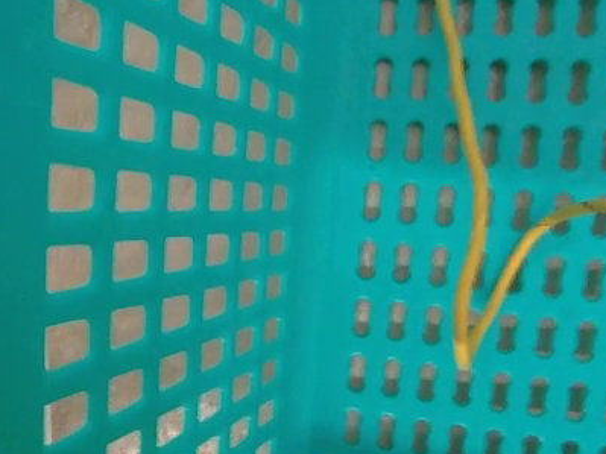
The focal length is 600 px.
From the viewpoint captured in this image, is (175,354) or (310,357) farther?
(310,357)

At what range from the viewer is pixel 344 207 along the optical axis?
0.687 ft

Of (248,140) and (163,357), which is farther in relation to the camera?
(248,140)

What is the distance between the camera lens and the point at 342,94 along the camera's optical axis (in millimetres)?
208

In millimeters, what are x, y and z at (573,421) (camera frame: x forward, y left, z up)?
(195, -87, -63)

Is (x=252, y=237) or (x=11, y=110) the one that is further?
(x=252, y=237)

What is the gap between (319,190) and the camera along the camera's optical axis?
20.8 cm

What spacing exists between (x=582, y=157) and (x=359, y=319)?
0.290ft

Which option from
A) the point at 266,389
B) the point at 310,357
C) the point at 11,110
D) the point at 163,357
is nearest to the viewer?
the point at 11,110

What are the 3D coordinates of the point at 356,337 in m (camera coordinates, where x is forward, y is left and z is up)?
(0.211, -0.019, -0.039)

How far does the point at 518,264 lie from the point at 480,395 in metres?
0.046

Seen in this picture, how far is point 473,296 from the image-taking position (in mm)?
205

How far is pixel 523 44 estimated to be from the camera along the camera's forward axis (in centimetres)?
19.8

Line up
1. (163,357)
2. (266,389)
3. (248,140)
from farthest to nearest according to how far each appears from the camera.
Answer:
(266,389) > (248,140) > (163,357)

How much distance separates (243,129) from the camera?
153mm

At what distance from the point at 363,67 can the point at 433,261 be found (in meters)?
0.070

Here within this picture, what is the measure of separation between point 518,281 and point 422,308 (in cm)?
3.2

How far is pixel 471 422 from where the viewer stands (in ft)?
0.664

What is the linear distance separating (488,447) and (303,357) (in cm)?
7.0

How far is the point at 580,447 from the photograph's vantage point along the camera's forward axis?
19.4 cm

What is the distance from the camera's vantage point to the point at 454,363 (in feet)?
0.675

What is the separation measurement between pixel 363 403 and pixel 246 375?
60 mm

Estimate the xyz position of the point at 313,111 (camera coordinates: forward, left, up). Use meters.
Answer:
(0.203, -0.003, 0.038)
